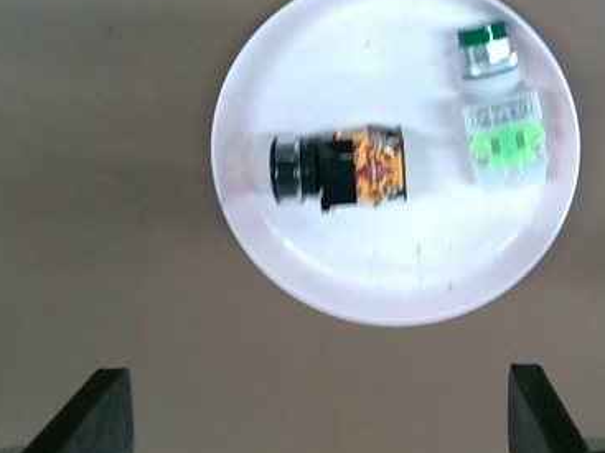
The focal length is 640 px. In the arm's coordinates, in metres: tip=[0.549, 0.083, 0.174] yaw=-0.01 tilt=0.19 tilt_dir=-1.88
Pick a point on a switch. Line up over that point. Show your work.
Switch: at (340, 168)
Where the gripper would land: (361, 180)
Error right in the image ~ -0.010 m
Error up in the image ~ 0.007 m
Image right, in the arm's axes = (cos(yaw), sin(yaw)) = (cos(-0.01), sin(-0.01)) = (1.000, -0.010)
Image up, in the arm's axes = (-sin(yaw), cos(yaw)) = (0.010, 1.000)
Move = error right * image right + error up * image up = -0.010 * (1.000, -0.010) + 0.007 * (0.010, 1.000) = (-0.010, 0.007) m
Target = tip + move = (0.549, 0.083) + (-0.010, 0.007) = (0.539, 0.090) m
Distance to move = sqrt((-0.010)**2 + 0.007**2) = 0.012 m
Lined up to begin with (within 0.02 m)? 0.012 < 0.02, so yes
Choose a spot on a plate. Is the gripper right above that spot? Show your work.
Plate: at (327, 51)
Where the gripper would land: (361, 180)
Error right in the image ~ -0.018 m
Error up in the image ~ 0.060 m
Image right, in the arm's axes = (cos(yaw), sin(yaw)) = (cos(-0.01), sin(-0.01)) = (1.000, -0.010)
Image up, in the arm's axes = (-sin(yaw), cos(yaw)) = (0.010, 1.000)
Move = error right * image right + error up * image up = -0.018 * (1.000, -0.010) + 0.060 * (0.010, 1.000) = (-0.017, 0.060) m
Target = tip + move = (0.549, 0.083) + (-0.017, 0.060) = (0.532, 0.143) m
Distance to move = sqrt((-0.017)**2 + 0.060**2) = 0.062 m
Lined up (within 0.02 m)? 0.062 >= 0.02, so no
